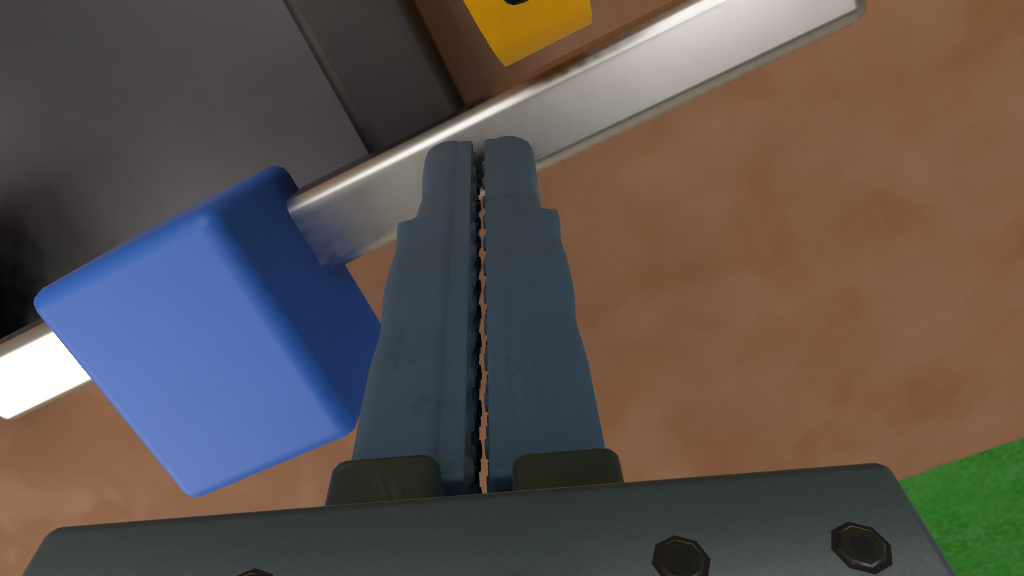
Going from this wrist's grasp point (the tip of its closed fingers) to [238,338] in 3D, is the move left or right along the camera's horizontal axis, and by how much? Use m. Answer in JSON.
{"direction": "left", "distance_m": 0.053}

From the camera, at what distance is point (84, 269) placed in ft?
0.480

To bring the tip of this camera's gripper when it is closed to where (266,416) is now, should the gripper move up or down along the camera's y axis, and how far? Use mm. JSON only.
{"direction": "down", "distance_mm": 59}

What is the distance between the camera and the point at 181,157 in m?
0.272

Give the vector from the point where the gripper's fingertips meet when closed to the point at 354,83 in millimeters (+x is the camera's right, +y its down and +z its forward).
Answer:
(-33, -23, 6)

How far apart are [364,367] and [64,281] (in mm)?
70

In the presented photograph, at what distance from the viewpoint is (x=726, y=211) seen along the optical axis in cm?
29.0

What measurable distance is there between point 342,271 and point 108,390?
0.207 ft

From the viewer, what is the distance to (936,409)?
1.067ft

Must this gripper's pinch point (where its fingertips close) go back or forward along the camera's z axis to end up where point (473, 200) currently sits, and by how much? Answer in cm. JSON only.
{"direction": "back", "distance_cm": 2.1}

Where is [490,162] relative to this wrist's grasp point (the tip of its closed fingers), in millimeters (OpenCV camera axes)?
(3, 1, -16)

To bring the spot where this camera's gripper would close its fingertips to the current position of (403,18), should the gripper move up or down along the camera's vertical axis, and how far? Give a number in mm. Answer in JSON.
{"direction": "up", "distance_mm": 38}

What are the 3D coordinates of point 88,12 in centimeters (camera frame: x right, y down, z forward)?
(-15.8, -10.3, 25.2)

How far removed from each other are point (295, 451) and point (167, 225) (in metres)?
0.059

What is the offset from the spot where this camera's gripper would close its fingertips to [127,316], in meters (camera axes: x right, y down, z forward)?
(-0.077, 0.035, -0.018)

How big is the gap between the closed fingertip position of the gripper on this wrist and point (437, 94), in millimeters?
25

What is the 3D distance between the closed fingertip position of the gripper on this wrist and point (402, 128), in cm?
2.7

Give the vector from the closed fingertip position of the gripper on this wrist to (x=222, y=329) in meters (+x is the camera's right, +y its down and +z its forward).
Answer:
(-0.056, 0.038, -0.017)

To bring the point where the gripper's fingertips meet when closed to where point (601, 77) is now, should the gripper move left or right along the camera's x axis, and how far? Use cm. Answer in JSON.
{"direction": "right", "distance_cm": 2.9}

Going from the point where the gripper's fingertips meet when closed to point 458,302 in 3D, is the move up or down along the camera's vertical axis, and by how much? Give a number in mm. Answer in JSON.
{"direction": "down", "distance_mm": 31}
